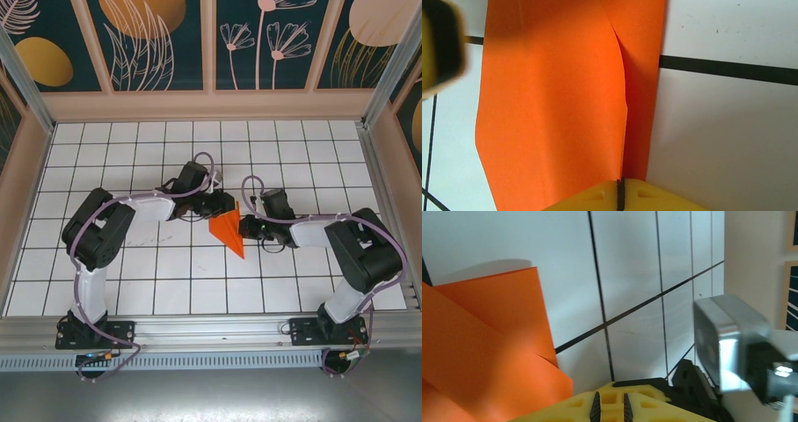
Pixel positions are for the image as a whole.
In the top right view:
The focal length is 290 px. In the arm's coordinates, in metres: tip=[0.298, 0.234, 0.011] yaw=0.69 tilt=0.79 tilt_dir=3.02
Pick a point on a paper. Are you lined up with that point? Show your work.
Paper: at (557, 95)
Spot straight below the gripper: (627, 194)
Gap right in the picture ≈ -0.025 m
Gap up in the picture ≈ 0.034 m
Picture right, in the arm's axes = (cos(yaw), sin(yaw)) = (cos(0.69), sin(0.69)) = (0.771, 0.637)
Picture up, in the arm's axes = (-sin(yaw), cos(yaw)) = (-0.637, 0.771)
Move = gap right × picture right + gap up × picture up = -0.025 × (0.771, 0.637) + 0.034 × (-0.637, 0.771) = (-0.041, 0.010) m
Target = tip + move = (0.298, 0.234) + (-0.041, 0.010) = (0.257, 0.244) m
Distance to move = √((-0.041)² + 0.010²) = 0.042 m
Lined up (within 0.02 m)? 0.042 ≥ 0.02, so no
